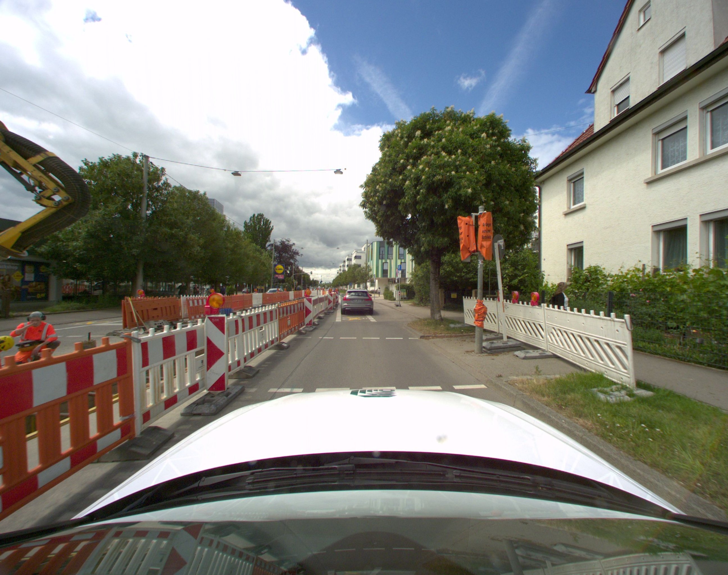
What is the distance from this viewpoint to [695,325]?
498 cm

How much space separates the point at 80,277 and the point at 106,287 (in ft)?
19.6

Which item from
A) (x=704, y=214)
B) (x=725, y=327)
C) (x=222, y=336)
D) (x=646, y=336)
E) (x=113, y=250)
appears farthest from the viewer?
(x=113, y=250)

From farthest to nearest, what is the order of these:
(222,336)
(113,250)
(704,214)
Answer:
(113,250)
(704,214)
(222,336)

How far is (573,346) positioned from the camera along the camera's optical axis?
477 centimetres

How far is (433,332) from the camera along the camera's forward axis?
8.60m

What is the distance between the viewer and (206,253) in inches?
945

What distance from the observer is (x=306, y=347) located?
23.0 feet

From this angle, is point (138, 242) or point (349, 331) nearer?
point (349, 331)

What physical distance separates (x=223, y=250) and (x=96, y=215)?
34.7ft

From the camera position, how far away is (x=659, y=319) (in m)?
7.07

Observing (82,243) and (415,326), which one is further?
(82,243)

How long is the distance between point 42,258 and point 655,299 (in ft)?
103

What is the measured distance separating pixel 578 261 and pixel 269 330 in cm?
1363

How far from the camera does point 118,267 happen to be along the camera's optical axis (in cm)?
1674

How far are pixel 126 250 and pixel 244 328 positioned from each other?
1717 cm

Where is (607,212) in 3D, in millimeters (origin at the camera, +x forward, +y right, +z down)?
(10533, 9216, -2814)

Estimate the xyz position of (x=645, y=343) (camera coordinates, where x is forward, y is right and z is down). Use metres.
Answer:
(6.46, 6.56, 1.36)

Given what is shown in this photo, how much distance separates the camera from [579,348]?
15.1 ft

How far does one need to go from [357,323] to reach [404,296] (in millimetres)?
20108

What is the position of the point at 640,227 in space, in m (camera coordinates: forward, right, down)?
(9.25, 9.22, -1.94)

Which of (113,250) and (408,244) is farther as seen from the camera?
(113,250)

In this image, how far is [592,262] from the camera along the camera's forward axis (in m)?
11.2
